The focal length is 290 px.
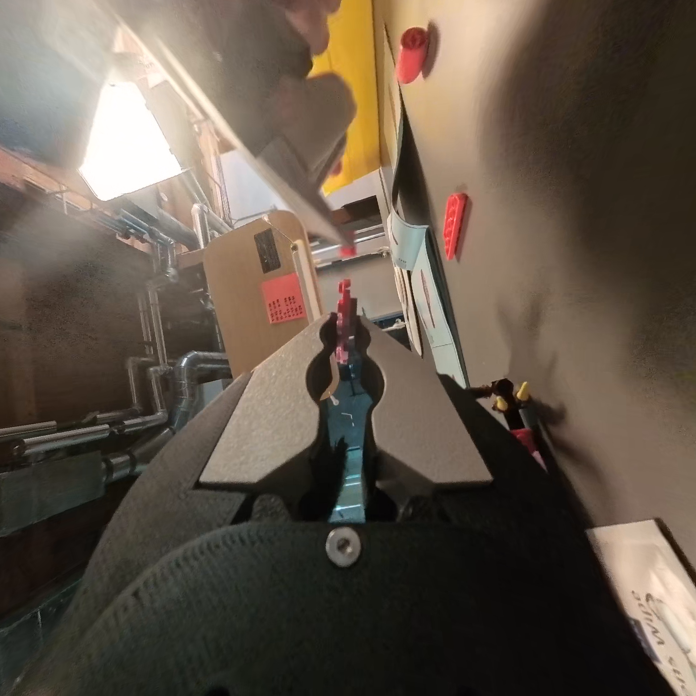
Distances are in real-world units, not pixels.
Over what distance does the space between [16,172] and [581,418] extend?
3.538 m

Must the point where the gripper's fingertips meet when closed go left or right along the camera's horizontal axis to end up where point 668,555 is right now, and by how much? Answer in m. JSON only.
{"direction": "right", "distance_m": 0.082}

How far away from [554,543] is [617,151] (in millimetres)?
85

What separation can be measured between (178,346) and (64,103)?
378.0 cm

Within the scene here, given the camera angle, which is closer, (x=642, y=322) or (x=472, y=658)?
(x=472, y=658)

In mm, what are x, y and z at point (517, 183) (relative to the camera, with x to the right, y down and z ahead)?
(62, -60, 107)

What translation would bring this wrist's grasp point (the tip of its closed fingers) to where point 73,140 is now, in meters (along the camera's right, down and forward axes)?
(-0.146, -0.095, 0.003)

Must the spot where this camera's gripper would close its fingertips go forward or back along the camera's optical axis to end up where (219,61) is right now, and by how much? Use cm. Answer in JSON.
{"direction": "back", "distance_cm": 3.5}

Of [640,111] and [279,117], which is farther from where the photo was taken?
[279,117]

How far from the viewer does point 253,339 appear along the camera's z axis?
566 mm

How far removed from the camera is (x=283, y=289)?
52.4 cm

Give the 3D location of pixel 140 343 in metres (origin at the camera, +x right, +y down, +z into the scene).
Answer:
(-2.120, -0.043, 2.984)

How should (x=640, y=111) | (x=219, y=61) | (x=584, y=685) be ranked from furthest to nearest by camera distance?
(x=219, y=61) → (x=640, y=111) → (x=584, y=685)

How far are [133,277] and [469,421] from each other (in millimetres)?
3634

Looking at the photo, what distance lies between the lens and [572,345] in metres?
0.096

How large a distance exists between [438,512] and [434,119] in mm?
213

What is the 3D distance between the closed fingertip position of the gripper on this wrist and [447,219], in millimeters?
94

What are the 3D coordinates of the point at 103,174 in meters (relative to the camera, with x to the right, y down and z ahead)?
(-0.563, -0.400, 0.672)

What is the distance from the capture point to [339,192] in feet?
14.467

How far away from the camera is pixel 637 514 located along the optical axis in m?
0.084

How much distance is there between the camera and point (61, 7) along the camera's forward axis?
12.5cm

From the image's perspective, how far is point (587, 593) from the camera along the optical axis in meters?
0.048

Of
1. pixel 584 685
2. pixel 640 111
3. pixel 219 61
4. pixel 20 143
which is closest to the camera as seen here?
pixel 584 685

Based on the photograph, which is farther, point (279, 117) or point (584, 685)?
point (279, 117)

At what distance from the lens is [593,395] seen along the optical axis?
0.300 feet

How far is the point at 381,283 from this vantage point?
166.52 inches

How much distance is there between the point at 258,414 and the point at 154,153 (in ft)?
3.325
